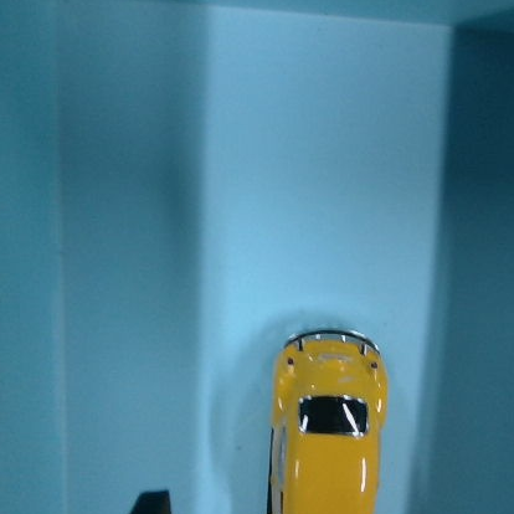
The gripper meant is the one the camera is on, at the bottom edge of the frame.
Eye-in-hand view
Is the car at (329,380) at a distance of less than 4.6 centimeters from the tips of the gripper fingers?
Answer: no
